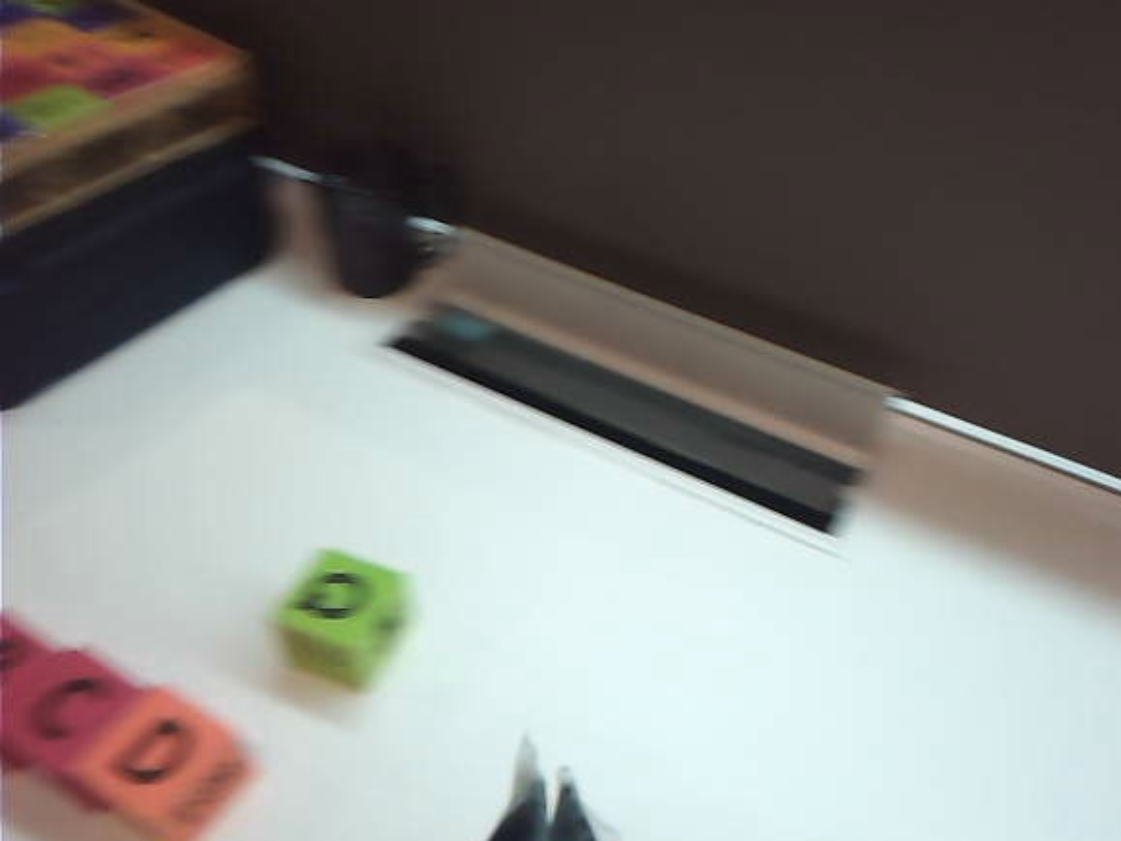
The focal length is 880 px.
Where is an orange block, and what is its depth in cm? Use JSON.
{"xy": [165, 764], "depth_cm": 40.7}
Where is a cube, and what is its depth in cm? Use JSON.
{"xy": [341, 621], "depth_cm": 46.5}
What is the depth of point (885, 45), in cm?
49.3
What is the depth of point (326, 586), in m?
0.48
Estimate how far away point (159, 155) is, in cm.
65.9
